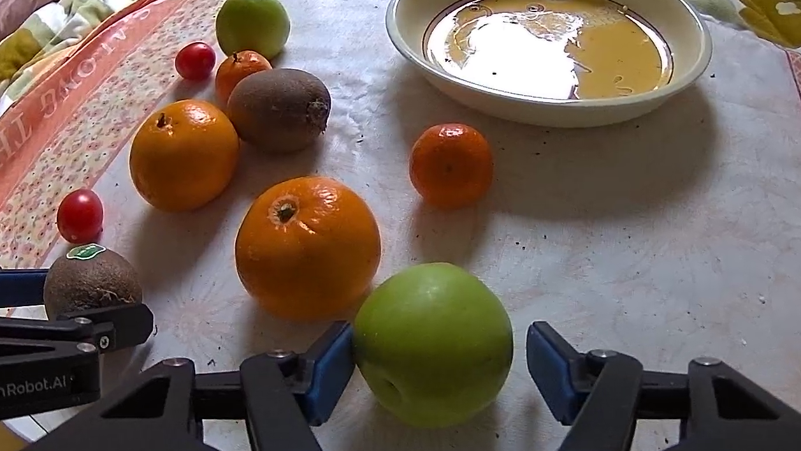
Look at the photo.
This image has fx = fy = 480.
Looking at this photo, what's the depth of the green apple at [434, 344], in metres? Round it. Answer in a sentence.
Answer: From the lens, the green apple at [434, 344] is about 0.12 metres away.
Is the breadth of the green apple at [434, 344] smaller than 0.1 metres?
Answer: Yes
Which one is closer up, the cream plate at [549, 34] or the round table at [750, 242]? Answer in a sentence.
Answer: Looking at the cream plate at [549, 34] and the round table at [750, 242], what sits nearer the lens is the round table.
